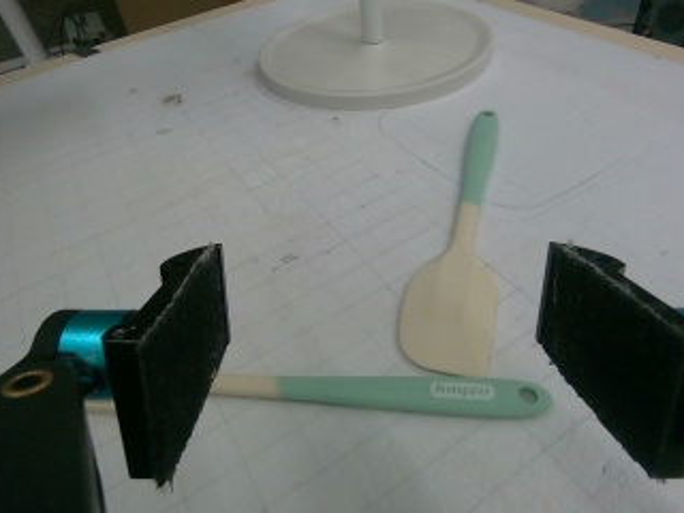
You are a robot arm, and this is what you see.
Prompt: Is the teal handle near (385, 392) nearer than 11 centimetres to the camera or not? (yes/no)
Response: No.

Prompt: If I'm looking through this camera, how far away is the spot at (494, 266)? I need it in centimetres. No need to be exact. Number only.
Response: 23

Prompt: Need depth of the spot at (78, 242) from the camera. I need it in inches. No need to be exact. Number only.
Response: 11

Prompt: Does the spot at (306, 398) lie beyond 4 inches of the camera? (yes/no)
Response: Yes.

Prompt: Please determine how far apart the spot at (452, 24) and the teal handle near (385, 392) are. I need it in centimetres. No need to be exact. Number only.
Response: 36

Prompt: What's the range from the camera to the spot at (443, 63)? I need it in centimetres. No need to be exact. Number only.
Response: 37

